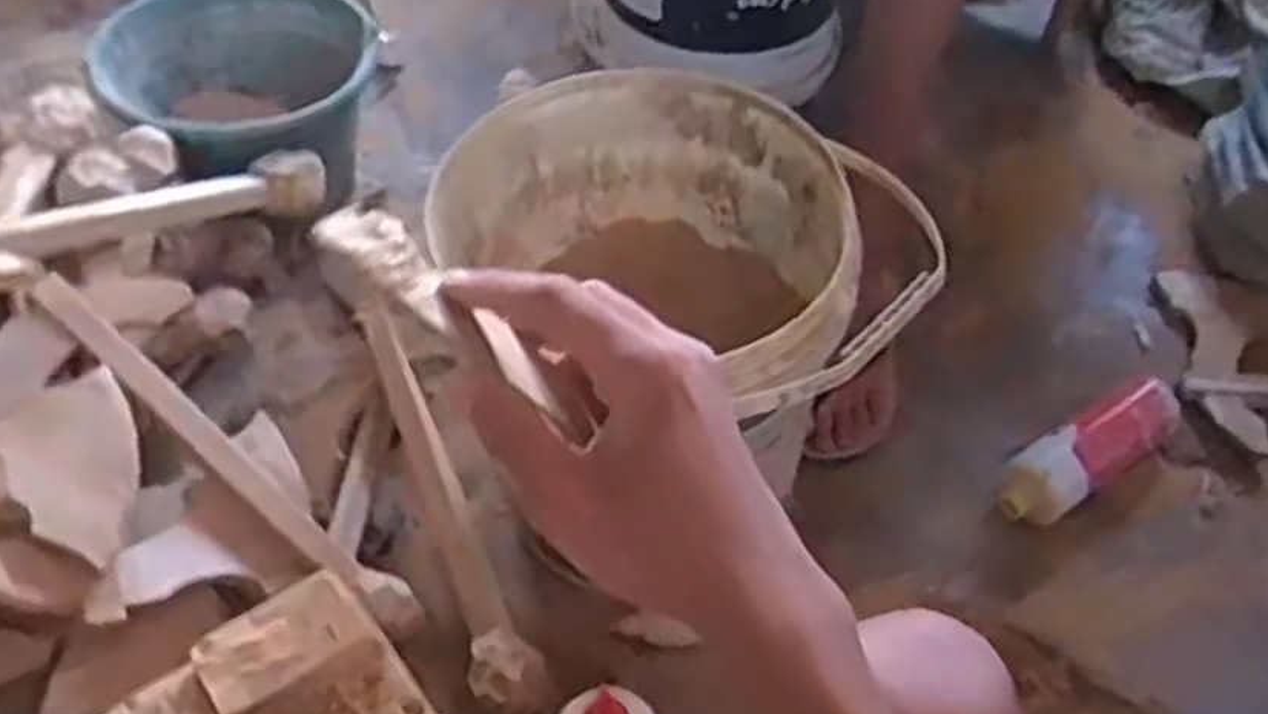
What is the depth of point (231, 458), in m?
0.868
